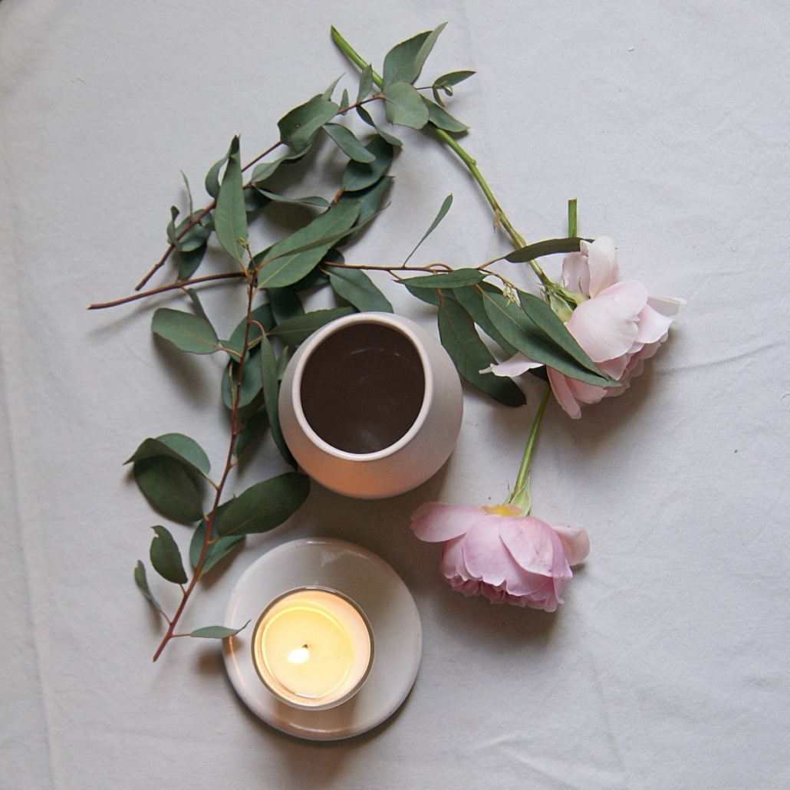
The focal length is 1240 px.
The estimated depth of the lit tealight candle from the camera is 516 mm.
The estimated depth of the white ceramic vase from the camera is 518 mm.
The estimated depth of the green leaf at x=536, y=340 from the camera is 505 mm.
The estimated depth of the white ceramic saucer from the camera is 529 mm.
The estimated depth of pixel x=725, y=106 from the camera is 555 mm.
